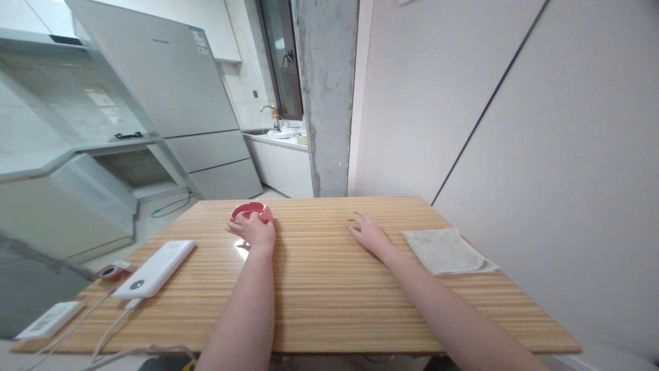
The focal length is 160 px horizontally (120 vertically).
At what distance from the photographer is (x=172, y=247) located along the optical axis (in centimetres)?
39.3

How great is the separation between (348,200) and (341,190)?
279mm

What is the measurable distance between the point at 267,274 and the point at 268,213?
0.658 ft

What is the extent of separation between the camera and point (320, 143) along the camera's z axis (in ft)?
2.562

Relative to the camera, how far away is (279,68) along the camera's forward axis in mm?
1574

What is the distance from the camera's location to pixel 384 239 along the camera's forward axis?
1.233 feet

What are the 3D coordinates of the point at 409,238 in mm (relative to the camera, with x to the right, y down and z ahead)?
(204, 178, 429)

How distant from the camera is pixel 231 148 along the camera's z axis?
4.323 feet

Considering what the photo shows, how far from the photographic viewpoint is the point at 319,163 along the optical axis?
2.831ft

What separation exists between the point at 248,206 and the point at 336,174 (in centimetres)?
48.5

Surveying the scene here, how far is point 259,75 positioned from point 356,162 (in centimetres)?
189.6

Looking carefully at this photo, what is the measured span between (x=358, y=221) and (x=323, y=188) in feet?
1.857

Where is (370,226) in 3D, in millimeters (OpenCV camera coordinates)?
(102, 135, 412)

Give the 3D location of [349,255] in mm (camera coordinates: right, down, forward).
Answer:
(48, 227, 408)

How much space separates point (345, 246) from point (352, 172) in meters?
0.491

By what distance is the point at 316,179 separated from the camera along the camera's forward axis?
97.1 cm

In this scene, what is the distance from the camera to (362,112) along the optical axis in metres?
0.616

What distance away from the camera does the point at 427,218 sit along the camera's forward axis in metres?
0.533
